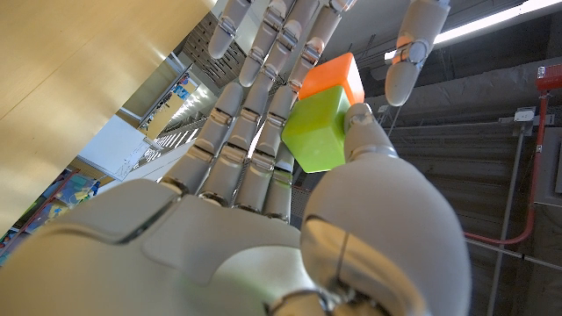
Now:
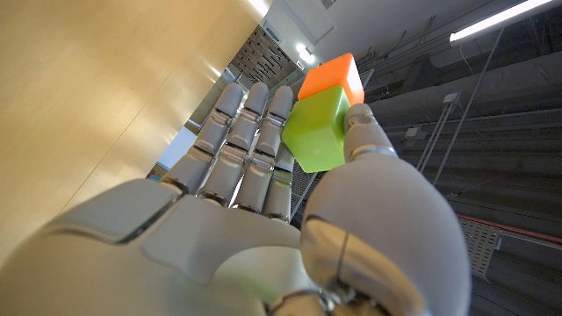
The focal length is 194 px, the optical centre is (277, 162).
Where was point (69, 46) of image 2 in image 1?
out of view
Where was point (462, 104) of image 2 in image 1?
[391, 115]
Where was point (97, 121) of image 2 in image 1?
out of view
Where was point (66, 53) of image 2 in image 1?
out of view
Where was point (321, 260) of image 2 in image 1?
on the gripper
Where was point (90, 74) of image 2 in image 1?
out of view
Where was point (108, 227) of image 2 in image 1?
on the gripper
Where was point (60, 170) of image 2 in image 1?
out of view
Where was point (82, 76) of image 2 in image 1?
out of view
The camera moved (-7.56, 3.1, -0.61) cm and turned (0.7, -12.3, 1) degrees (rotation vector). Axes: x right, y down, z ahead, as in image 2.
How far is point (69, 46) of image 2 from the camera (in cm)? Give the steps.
Same point in image 1: out of view, so can't triangulate
Estimated depth ≈ 18.7 cm
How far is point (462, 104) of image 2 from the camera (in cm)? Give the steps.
Same point in image 1: (391, 115)
Lens distortion: small
With the camera's turn undone = (391, 115) rotated by (-0.7, 12.3, -1) degrees = (455, 107)
Shift in x = 455 - 462 = -7 px, too small to triangulate
Estimated depth ≈ 210.8 cm
